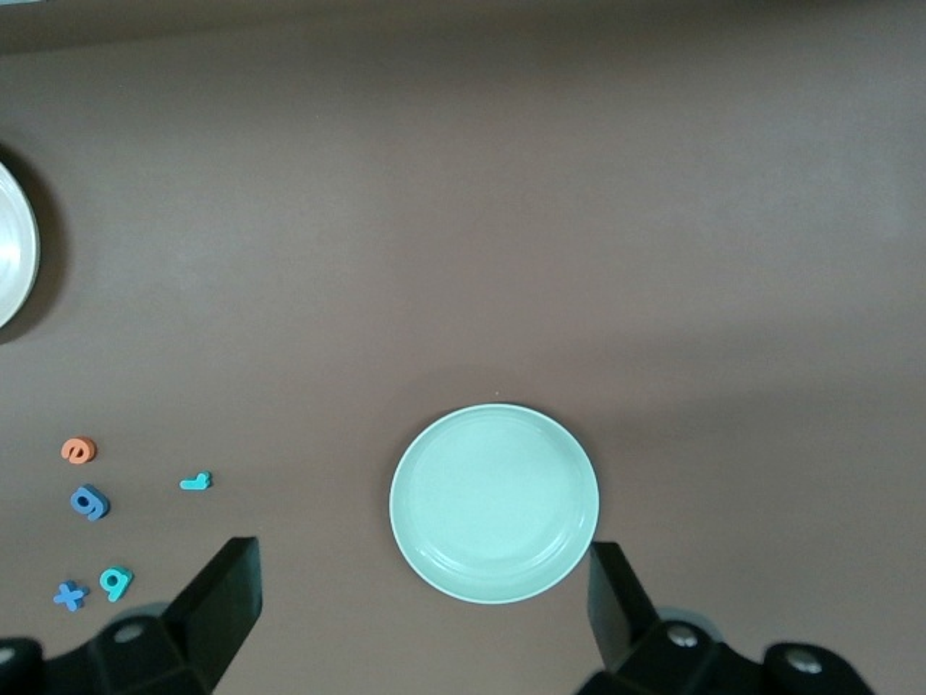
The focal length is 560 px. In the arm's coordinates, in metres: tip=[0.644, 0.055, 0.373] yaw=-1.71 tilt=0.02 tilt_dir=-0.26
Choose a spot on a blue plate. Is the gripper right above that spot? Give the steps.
Blue plate: at (494, 500)
Spot straight below the gripper: (450, 375)
Gap right in the picture ≈ 0.041 m
Gap up in the picture ≈ -0.125 m
Picture right, in the arm's axes = (cos(yaw), sin(yaw)) = (cos(-1.71), sin(-1.71)) = (-0.139, -0.990)
Picture up, in the arm's axes = (-sin(yaw), cos(yaw)) = (0.990, -0.139)
Move = gap right * picture right + gap up * picture up = 0.041 * (-0.139, -0.990) + (-0.125) * (0.990, -0.139) = (-0.129, -0.023) m
Goal = tip + move = (0.644, 0.055) + (-0.129, -0.023) = (0.515, 0.032) m
Distance to move = sqrt((-0.129)^2 + (-0.023)^2) = 0.131 m
Lined up (within 0.02 m)? 0.131 >= 0.02, so no
